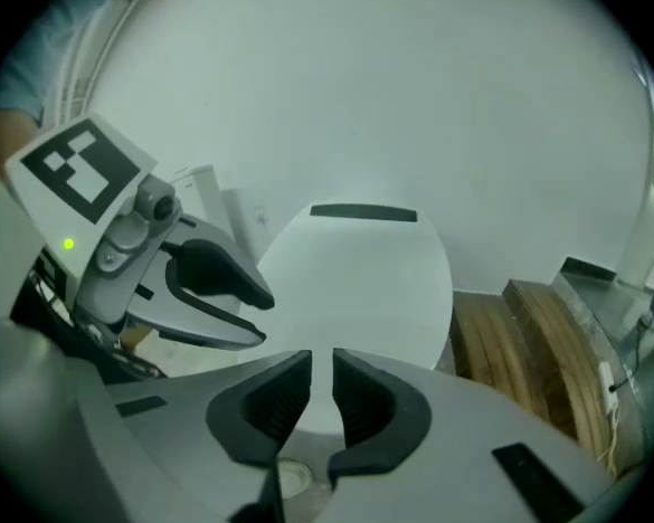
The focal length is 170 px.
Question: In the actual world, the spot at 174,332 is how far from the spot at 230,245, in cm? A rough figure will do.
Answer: approx 9 centimeters

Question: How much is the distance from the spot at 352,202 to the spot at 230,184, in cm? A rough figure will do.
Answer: About 64 centimeters apart.

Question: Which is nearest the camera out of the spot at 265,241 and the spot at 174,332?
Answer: The spot at 174,332, I think.

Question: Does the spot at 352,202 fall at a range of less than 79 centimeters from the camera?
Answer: Yes.

